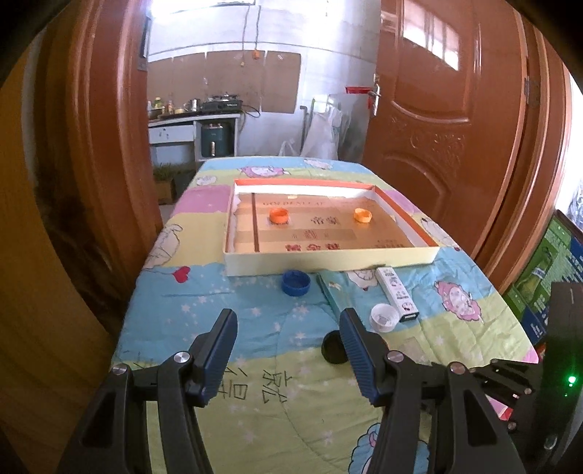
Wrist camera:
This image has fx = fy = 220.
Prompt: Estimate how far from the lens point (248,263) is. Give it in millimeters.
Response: 236

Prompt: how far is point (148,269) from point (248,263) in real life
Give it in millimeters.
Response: 128

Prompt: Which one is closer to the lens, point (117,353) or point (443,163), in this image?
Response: point (117,353)

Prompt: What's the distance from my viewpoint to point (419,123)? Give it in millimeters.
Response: 664

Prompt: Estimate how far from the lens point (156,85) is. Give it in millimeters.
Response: 1386

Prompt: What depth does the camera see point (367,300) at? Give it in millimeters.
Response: 233

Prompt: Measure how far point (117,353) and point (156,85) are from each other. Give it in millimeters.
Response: 2388

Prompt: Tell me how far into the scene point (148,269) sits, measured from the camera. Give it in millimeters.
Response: 232

